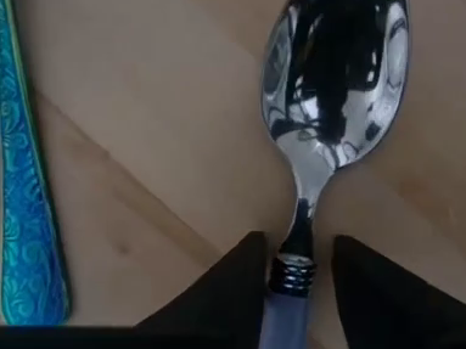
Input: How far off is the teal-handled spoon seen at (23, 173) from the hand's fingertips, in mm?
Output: Measured from the fingertips, the teal-handled spoon seen at (23, 173) is 77 mm away.
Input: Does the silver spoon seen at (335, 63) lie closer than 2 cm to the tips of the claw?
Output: nope
